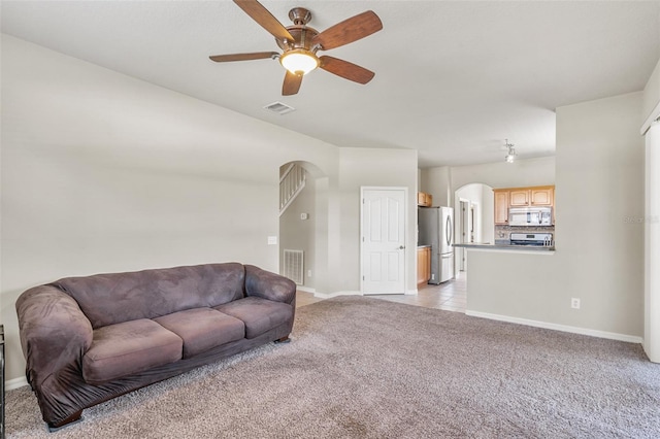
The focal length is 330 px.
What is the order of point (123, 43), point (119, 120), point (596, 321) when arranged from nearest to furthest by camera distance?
point (123, 43) < point (119, 120) < point (596, 321)

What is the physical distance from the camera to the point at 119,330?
2500 millimetres

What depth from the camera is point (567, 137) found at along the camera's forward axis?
3.86 metres

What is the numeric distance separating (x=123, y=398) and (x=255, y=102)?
305cm

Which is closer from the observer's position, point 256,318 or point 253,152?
point 256,318

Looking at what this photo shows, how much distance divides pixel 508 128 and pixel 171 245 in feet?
15.4

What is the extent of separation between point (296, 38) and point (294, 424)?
2473mm

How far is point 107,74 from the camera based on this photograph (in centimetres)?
301

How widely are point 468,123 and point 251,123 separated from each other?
2.95 metres

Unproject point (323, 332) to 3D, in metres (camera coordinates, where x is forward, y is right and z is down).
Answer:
(3.78, -0.08, 1.31)

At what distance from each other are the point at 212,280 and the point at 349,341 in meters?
1.59

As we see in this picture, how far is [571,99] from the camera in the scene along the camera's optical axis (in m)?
3.65

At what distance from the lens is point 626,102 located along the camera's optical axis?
3512 mm

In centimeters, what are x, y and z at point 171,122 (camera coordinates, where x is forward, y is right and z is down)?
(348, -169, -104)

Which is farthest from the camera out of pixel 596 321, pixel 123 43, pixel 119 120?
pixel 596 321

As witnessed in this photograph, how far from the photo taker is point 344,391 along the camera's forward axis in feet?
8.07

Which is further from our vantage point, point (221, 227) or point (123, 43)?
point (221, 227)

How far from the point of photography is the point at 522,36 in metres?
2.42

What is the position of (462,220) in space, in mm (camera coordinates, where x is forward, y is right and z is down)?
(8617, 3497, 14)

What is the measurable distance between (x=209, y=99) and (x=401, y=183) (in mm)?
3617

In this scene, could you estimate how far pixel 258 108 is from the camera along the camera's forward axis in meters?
3.96

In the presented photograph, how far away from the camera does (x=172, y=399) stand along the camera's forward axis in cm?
235

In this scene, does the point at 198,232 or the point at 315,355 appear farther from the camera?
the point at 198,232
